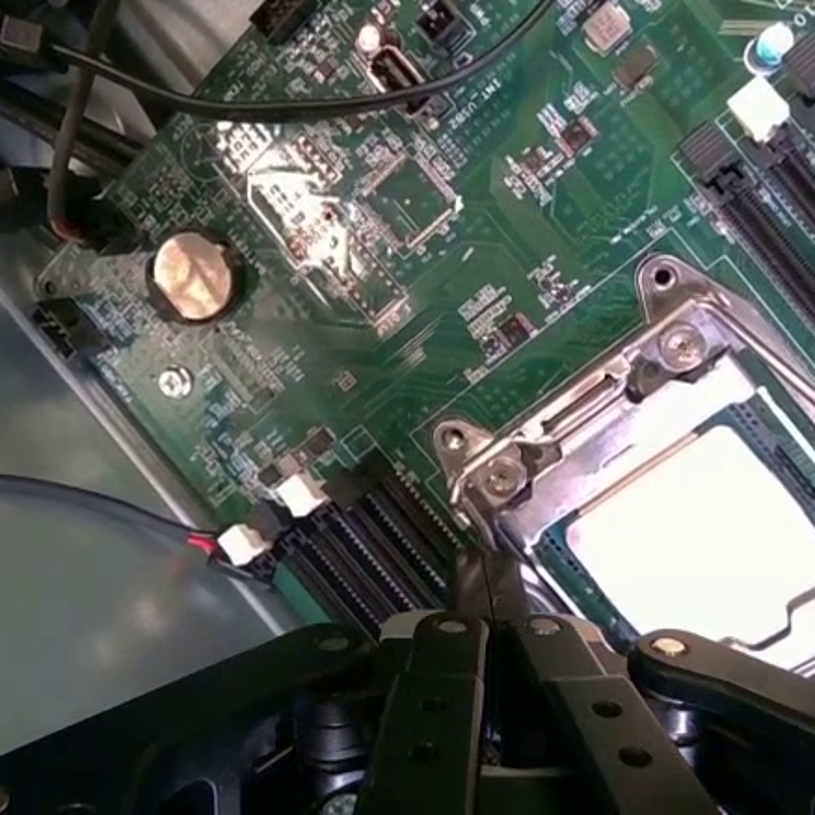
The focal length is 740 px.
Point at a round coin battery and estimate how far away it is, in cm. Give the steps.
Location: (194, 274)
Opposite edges: (163, 241), (229, 307)
Span in pixels = √((229 - 163)² + (307 - 241)²) = 93 px
Actual span ≈ 2.1 cm
Depth = focal length × actual span / span in pixels = 740 × 2.1 / 93 = 16.7 cm
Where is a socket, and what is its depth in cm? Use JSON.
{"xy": [650, 371], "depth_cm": 14.5}
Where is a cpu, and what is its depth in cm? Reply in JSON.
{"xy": [706, 525], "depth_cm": 14.7}
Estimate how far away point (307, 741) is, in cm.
9.8
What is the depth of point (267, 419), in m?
0.175
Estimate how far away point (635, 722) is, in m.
0.083
